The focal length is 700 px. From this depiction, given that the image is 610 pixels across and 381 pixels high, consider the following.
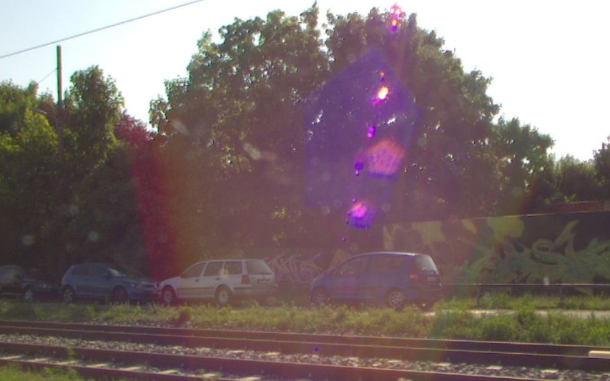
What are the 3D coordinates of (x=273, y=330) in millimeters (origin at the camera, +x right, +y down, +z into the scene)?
(-569, 2488, 12801)

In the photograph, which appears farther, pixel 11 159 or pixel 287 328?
pixel 11 159

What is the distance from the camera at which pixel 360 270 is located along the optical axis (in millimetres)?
20310

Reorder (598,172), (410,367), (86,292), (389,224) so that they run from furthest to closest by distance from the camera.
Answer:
1. (598,172)
2. (389,224)
3. (86,292)
4. (410,367)

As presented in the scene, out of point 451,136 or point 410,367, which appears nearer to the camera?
point 410,367

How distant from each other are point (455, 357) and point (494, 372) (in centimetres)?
98

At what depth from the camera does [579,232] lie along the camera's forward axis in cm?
2477

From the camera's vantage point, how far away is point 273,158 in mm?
37836

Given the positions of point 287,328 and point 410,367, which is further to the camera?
point 287,328

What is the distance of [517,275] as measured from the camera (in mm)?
26018

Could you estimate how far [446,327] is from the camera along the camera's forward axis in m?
11.2

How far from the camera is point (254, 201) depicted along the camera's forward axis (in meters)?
30.1

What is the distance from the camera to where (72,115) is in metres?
31.0

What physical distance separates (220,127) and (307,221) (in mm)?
6661

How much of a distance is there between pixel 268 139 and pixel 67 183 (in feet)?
29.9

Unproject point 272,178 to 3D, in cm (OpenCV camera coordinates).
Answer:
(-167, -58, 3736)

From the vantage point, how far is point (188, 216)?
28.6 m

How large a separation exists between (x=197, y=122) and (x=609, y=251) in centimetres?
1880

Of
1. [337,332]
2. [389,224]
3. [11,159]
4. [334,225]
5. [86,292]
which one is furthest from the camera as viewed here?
[334,225]

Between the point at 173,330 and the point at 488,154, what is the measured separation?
3136 cm

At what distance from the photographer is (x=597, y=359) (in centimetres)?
853

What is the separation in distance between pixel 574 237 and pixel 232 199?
1344 cm

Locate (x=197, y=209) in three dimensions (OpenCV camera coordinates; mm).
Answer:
(-4456, 816, 29570)
